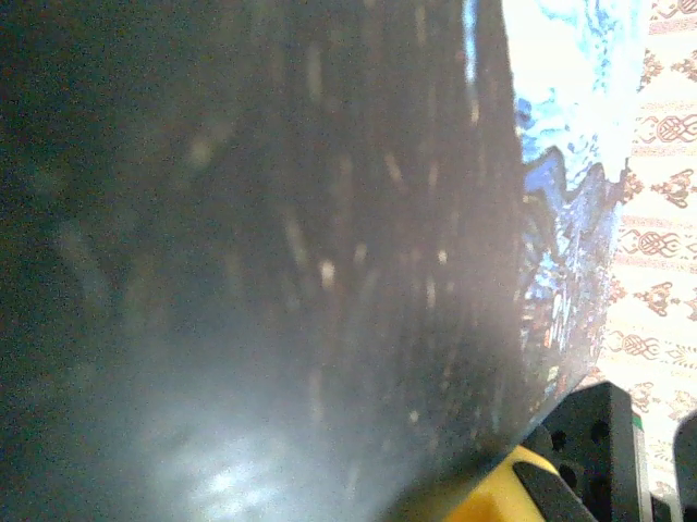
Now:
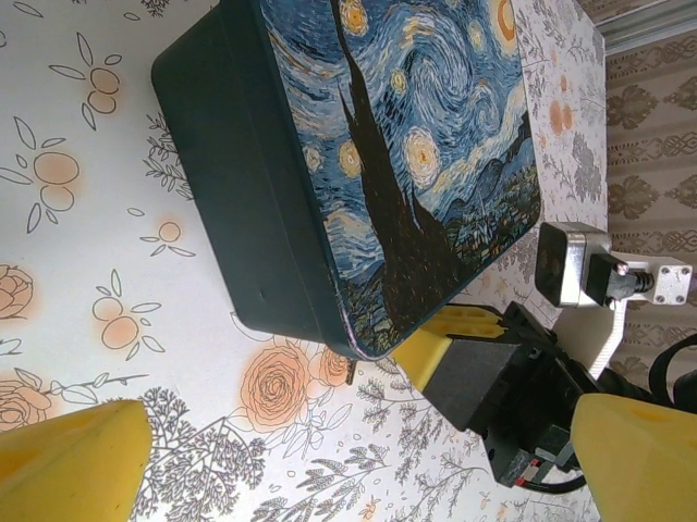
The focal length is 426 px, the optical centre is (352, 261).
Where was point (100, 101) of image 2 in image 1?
out of view
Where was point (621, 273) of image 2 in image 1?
moved
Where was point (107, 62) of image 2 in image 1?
out of view
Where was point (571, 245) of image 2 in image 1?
moved
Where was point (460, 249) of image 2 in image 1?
moved
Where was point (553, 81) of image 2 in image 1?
out of view
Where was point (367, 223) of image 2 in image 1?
moved
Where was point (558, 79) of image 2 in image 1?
out of view
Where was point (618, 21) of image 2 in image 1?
out of view
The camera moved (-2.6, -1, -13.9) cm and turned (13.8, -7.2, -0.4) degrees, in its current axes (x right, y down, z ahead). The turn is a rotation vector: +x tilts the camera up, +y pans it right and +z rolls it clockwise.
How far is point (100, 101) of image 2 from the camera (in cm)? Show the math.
In image 1: out of view, so can't triangulate
Estimated depth: about 15.2 cm
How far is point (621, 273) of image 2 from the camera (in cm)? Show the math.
In image 1: it moved, so can't triangulate
Estimated depth: about 19.7 cm
